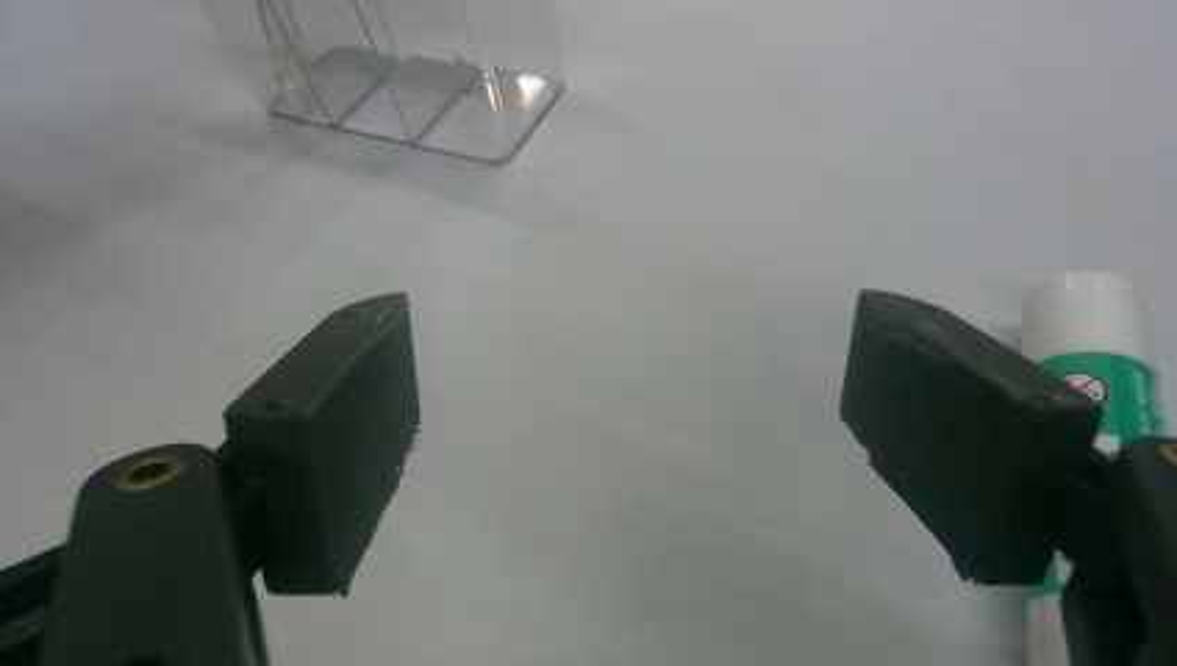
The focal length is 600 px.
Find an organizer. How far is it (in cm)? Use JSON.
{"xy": [403, 70], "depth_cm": 21.2}
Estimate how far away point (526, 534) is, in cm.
15.1
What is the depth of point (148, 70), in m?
0.302
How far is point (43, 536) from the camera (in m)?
0.162
